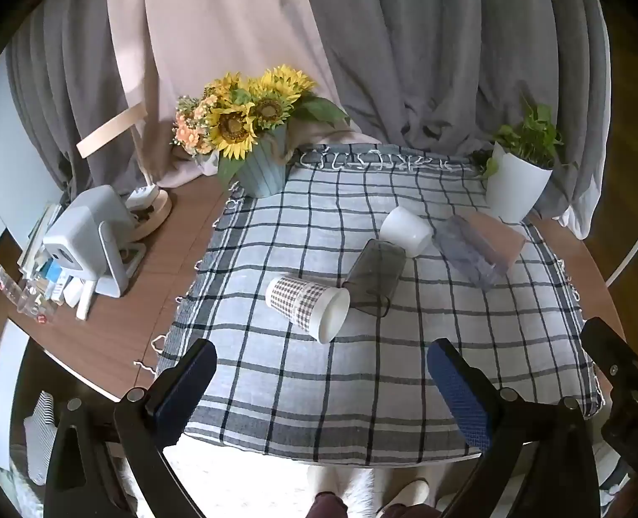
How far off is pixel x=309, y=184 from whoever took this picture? 0.563 m
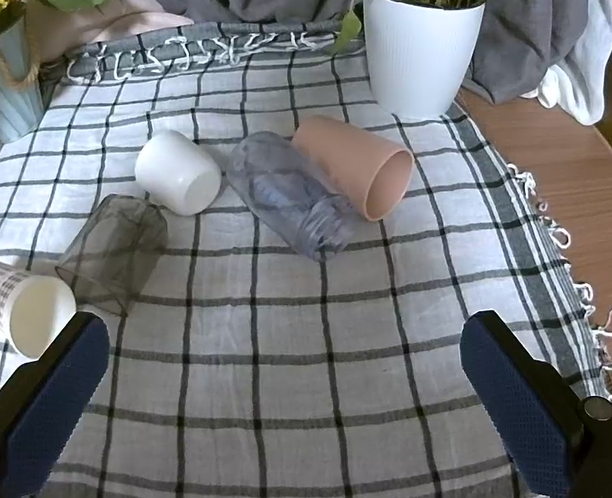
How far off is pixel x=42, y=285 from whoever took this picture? 0.308 m
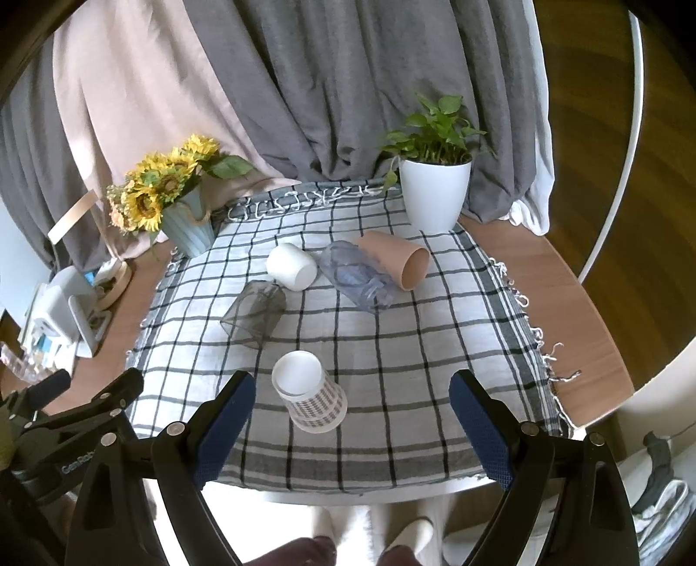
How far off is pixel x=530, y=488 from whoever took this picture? 0.044 m
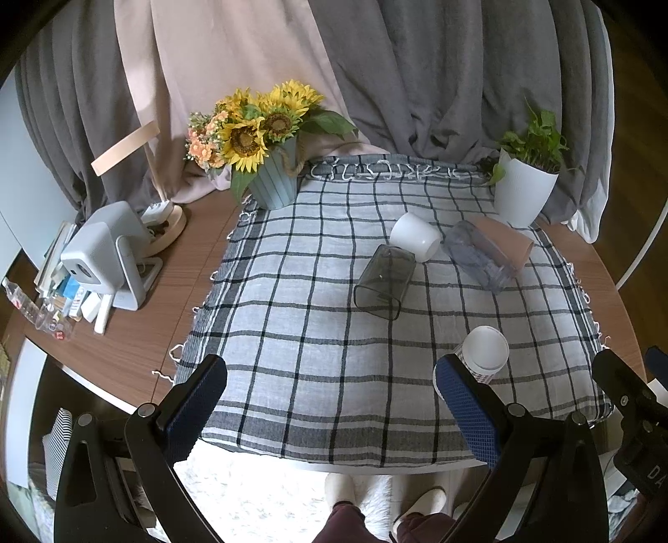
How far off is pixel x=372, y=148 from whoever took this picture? 0.592 m
